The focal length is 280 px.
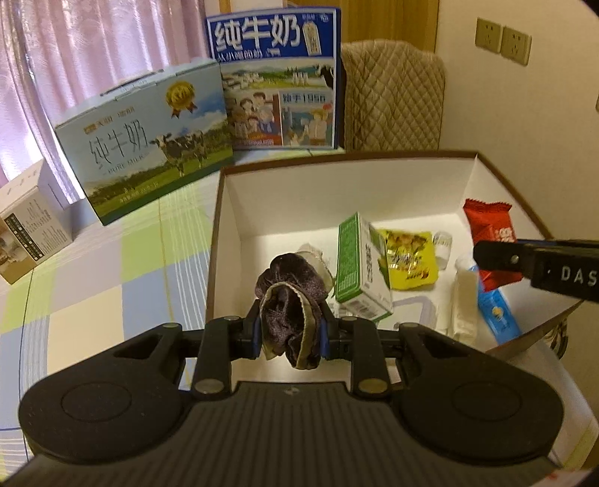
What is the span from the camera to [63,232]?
37.0cm

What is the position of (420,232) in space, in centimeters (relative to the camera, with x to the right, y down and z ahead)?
(18.2, -0.9, 36.8)

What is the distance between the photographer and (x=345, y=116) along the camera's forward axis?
23.31 inches

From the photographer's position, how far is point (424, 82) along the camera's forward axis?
63.5 centimetres

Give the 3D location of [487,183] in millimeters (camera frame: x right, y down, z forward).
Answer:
(265, -74, 306)

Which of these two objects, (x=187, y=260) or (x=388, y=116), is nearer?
(x=187, y=260)

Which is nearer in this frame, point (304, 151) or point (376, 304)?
point (376, 304)

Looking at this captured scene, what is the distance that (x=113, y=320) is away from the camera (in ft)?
0.97

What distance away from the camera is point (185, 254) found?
0.37m

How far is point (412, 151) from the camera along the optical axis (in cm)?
31.1

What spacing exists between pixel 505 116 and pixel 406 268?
2.033 feet

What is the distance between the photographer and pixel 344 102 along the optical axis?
1.849ft

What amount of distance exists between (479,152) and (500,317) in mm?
220

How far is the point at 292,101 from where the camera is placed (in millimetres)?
461

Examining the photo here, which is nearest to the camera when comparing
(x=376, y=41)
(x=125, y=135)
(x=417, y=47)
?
(x=125, y=135)

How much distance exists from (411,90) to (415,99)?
33mm

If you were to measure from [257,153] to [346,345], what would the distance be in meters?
0.49

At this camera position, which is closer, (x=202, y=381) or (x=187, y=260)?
(x=202, y=381)

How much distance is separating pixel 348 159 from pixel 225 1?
2.442ft

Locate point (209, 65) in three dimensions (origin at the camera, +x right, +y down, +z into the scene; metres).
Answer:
(-0.128, -0.267, 0.361)

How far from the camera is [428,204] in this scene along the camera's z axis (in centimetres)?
37.5

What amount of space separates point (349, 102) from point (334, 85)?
0.16 m

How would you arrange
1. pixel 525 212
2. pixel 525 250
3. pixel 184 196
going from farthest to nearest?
pixel 184 196 → pixel 525 212 → pixel 525 250
